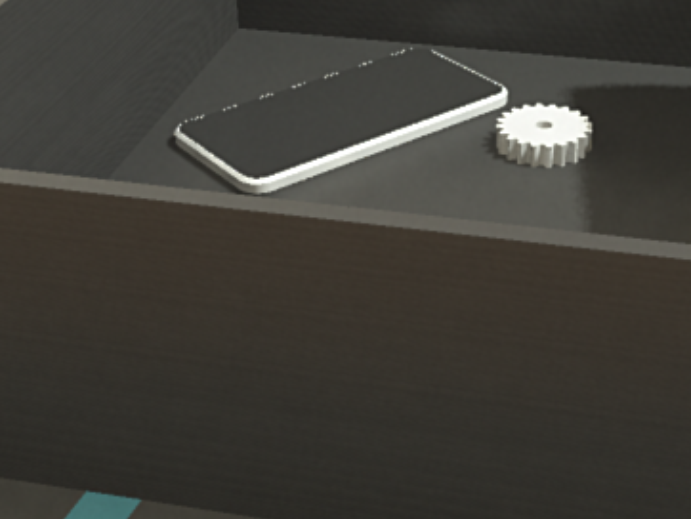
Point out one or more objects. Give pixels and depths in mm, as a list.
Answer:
- phone (336, 119): 734 mm
- gear (543, 136): 704 mm

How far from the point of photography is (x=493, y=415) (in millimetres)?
455

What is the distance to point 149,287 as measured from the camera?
465 mm

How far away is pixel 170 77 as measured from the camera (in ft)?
2.512

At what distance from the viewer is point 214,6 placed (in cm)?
81.5

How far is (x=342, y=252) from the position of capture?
43.9 cm

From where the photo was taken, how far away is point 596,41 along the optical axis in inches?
31.49

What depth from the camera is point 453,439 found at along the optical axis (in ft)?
1.524
